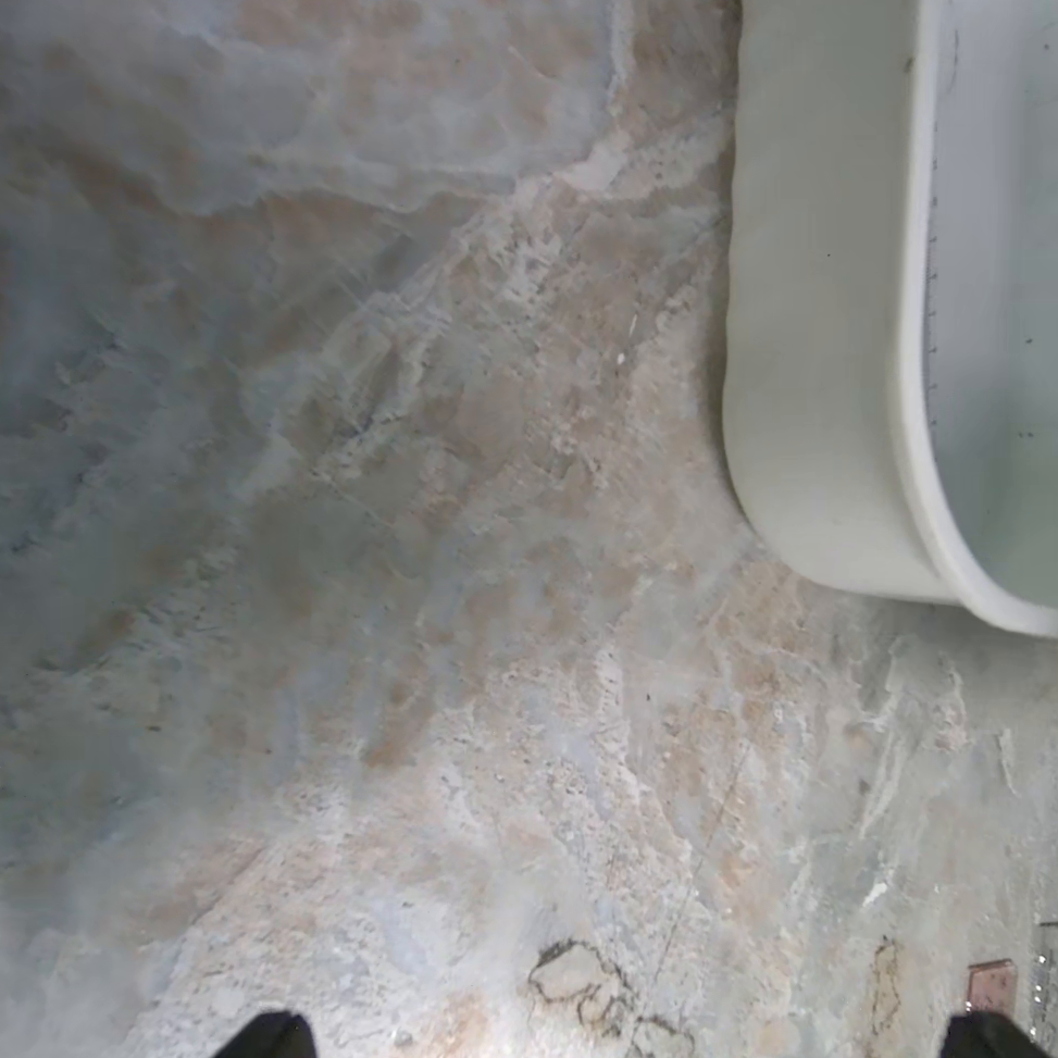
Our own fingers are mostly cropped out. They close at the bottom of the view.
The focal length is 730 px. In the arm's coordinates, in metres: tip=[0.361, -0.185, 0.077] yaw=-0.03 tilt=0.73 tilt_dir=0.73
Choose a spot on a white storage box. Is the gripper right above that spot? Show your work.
White storage box: at (1000, 136)
Where the gripper would land: (445, 894)
Offset right in the picture ≈ 0.194 m
Offset up in the picture ≈ 0.212 m
Picture right, in the arm's axes = (cos(yaw), sin(yaw)) = (cos(-0.03), sin(-0.03)) = (1.000, -0.030)
Picture up, in the arm's axes = (-sin(yaw), cos(yaw)) = (0.030, 1.000)
Move = offset right × picture right + offset up × picture up = 0.194 × (1.000, -0.030) + 0.212 × (0.030, 1.000) = (0.200, 0.206) m
Goal = tip + move = (0.361, -0.185) + (0.200, 0.206) = (0.561, 0.021) m
Distance to move = √(0.200² + 0.206²) = 0.287 m
Lined up (within 0.02 m)? 0.287 ≥ 0.02, so no
